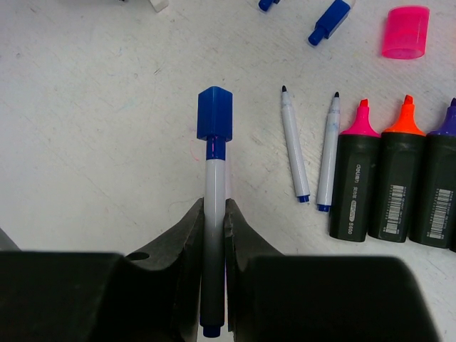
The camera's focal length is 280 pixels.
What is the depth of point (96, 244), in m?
0.24
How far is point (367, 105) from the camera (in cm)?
19.4
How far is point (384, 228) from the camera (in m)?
0.19
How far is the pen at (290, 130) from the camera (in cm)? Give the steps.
True size ~ 8.7 cm
Opposite edges: (282, 87), (304, 202)
Size in the image = sqrt((304 - 282)**2 + (202 - 87)**2) = 117 px
Distance from the camera = focal length * true size / size in the image = 280 * 8.7 / 117 = 20.8 cm
